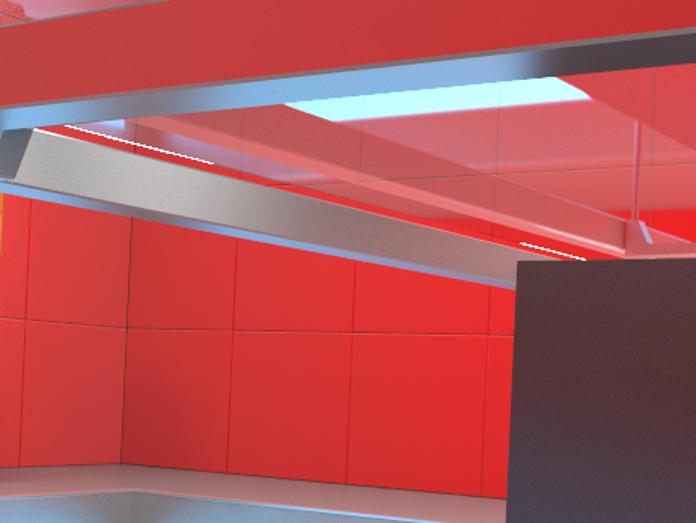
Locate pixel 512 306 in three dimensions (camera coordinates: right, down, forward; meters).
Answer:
(0.50, 0.14, 4.08)

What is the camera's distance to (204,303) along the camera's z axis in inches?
187

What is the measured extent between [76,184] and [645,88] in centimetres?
24

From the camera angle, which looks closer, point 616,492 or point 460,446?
point 616,492

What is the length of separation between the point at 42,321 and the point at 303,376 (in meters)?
0.92

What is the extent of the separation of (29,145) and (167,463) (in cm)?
431

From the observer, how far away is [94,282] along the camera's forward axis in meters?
4.80

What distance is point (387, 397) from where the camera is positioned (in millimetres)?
4288

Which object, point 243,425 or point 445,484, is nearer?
point 445,484

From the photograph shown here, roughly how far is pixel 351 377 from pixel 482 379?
48cm

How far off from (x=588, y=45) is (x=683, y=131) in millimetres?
278

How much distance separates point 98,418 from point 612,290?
14.3 ft

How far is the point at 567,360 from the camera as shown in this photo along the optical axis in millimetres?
625

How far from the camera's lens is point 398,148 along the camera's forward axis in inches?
24.7

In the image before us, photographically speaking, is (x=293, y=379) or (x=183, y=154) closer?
(x=183, y=154)

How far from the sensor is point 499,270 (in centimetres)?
91

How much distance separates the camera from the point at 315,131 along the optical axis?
0.60 m

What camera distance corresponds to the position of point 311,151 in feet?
2.12

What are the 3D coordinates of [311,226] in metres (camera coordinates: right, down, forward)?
(-0.02, -0.02, 0.73)

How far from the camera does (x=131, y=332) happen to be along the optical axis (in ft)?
16.2

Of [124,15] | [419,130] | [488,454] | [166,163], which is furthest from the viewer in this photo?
[488,454]

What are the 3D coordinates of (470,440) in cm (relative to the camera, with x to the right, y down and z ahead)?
(38, 56, 411)

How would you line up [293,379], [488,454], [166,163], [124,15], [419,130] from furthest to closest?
[293,379]
[488,454]
[166,163]
[419,130]
[124,15]
